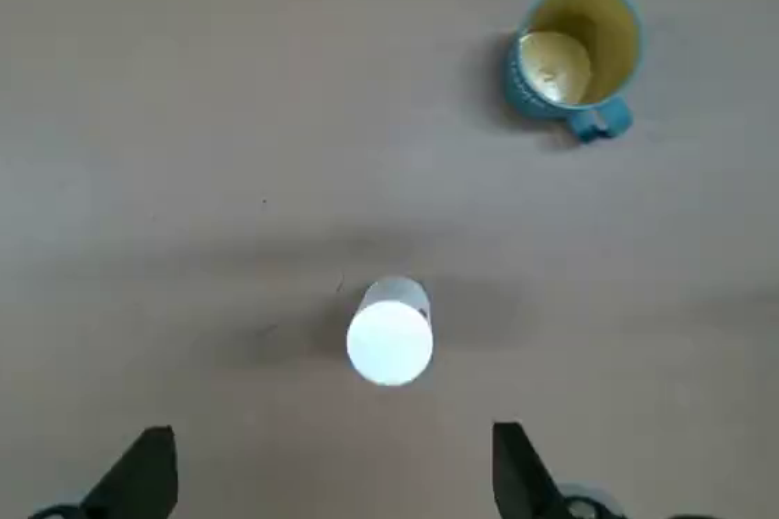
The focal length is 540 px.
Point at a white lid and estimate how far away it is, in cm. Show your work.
Location: (389, 336)
Edges: (347, 342), (432, 342)
Span in pixels = 432 - 347 = 85 px
Physical span ≈ 5.5 cm
Depth = focal length × physical span / span in pixels = 540 × 5.5 / 85 = 34.9 cm
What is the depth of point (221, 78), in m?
0.465
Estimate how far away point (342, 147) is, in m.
0.461
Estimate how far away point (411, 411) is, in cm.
47.7
